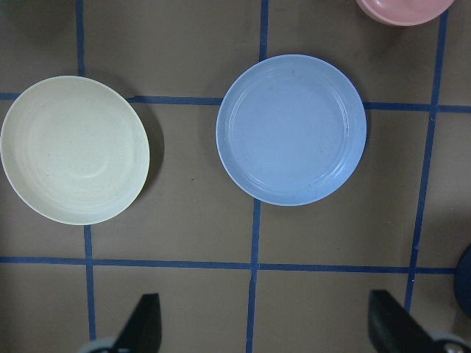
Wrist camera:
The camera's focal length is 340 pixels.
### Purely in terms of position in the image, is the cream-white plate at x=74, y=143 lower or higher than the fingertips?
higher

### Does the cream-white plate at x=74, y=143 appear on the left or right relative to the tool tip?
left

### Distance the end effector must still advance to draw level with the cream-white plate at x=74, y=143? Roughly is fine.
33 centimeters

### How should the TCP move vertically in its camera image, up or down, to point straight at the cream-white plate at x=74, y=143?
up

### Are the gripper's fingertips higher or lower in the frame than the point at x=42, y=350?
higher

